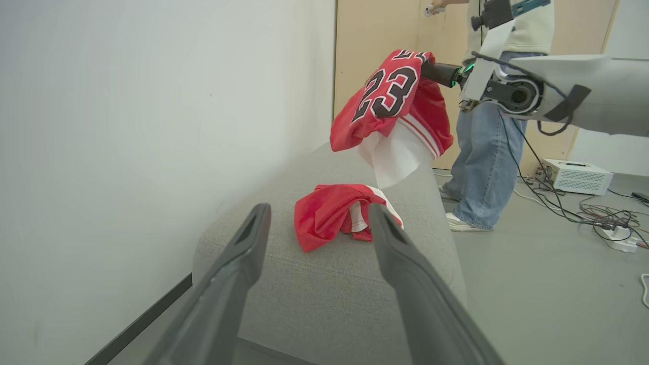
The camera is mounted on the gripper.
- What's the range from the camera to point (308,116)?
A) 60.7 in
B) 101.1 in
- A
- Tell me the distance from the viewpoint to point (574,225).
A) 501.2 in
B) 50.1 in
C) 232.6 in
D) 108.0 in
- B
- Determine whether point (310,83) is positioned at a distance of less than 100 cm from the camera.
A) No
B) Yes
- A
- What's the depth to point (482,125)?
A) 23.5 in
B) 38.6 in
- B
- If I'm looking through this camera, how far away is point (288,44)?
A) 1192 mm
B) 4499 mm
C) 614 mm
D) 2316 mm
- A
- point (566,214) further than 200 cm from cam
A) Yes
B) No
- B
